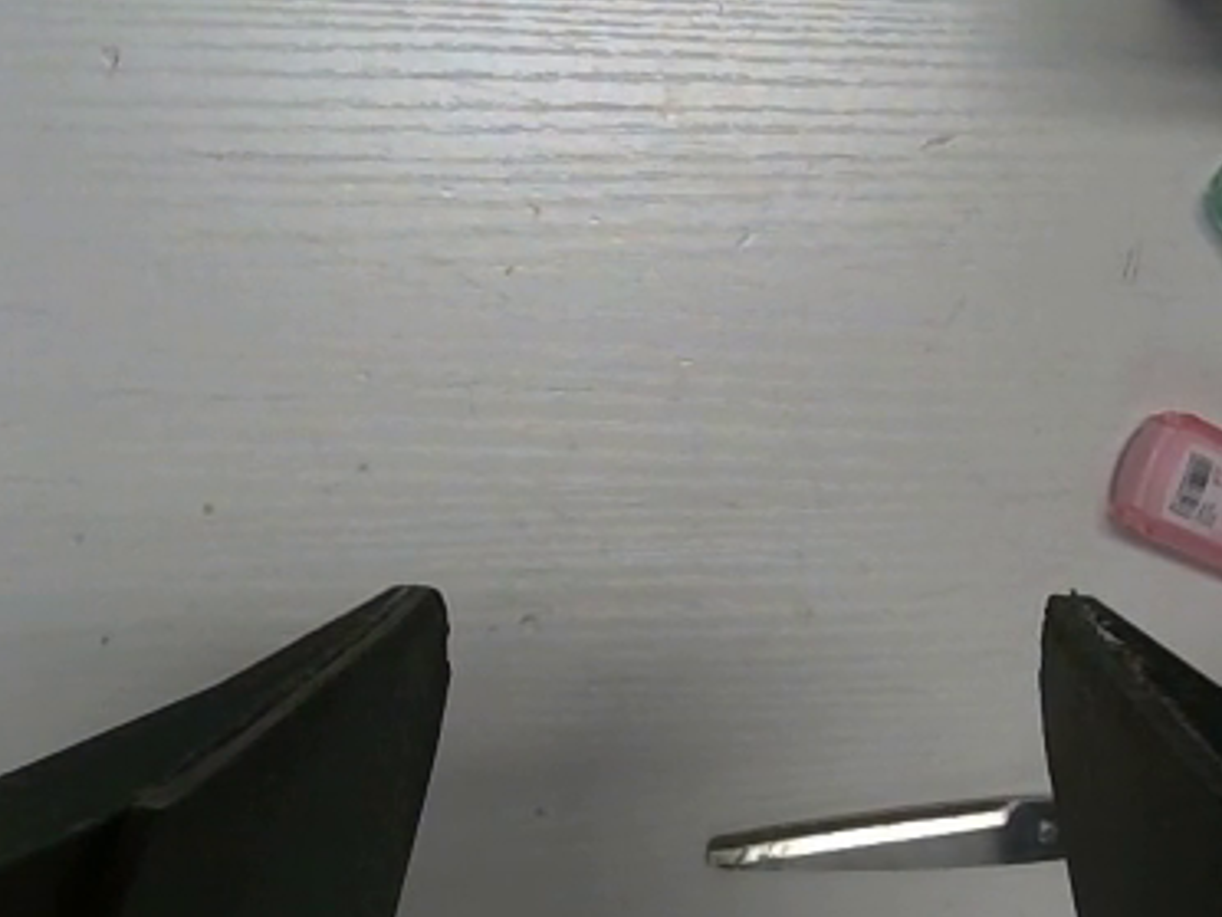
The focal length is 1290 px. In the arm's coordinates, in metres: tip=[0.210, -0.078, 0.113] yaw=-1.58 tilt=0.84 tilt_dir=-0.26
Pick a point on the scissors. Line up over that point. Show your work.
Scissors: at (987, 833)
Spot straight below the gripper: (616, 519)
Gap right in the image ≈ 0.078 m
Gap up in the image ≈ -0.068 m
Image right, in the arm's axes = (cos(yaw), sin(yaw)) = (cos(-1.58), sin(-1.58)) = (-0.009, -1.000)
Image up, in the arm's axes = (-sin(yaw), cos(yaw)) = (1.000, -0.009)
Move = gap right × image right + gap up × image up = 0.078 × (-0.009, -1.000) + (-0.068) × (1.000, -0.009) = (-0.069, -0.077) m
New position = tip + move = (0.210, -0.078) + (-0.069, -0.077) = (0.141, -0.155) m
Distance to move = √((-0.069)² + (-0.077)²) = 0.103 m
Already lined up (within 0.02 m)? 0.103 ≥ 0.02, so no
